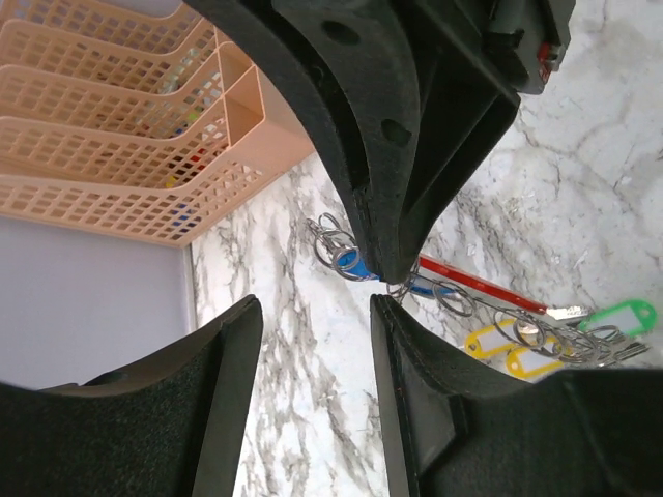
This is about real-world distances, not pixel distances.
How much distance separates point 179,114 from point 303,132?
257 millimetres

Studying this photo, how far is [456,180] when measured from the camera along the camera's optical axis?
150 millimetres

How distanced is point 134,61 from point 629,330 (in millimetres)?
710

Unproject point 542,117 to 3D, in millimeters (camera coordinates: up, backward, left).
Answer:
(114, -337, -173)

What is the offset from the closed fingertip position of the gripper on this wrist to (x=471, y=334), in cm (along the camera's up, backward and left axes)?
(-4.8, -18.6, -12.0)

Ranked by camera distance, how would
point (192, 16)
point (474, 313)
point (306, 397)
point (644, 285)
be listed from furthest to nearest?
point (192, 16), point (306, 397), point (474, 313), point (644, 285)

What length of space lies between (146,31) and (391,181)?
2.329 ft

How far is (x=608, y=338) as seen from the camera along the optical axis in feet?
0.923

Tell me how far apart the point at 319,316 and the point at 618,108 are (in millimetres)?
333

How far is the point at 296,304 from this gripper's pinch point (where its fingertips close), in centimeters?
34.1

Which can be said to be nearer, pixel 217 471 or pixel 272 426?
pixel 217 471

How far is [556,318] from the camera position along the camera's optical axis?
0.998ft

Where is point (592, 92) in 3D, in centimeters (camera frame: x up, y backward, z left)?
(12.7, -31.6, -20.2)

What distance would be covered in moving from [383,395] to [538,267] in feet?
0.829

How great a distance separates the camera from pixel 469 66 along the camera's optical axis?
104 mm

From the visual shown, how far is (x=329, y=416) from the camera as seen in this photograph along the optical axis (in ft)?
1.403

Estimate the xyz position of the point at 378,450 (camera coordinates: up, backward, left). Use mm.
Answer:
(-188, -385, -41)

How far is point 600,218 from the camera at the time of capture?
0.299 m

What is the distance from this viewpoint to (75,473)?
0.156 feet

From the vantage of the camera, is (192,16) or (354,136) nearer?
(354,136)

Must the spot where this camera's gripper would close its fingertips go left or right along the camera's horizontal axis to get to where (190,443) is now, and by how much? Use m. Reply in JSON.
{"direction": "left", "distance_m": 0.020}

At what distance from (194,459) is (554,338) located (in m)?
0.294

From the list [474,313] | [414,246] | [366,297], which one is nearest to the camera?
[414,246]

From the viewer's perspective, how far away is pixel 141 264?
0.623 metres

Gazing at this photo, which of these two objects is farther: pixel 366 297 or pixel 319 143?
pixel 366 297

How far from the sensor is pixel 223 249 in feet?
1.973

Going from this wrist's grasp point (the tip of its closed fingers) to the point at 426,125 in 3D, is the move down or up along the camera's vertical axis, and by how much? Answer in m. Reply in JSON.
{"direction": "up", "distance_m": 0.058}
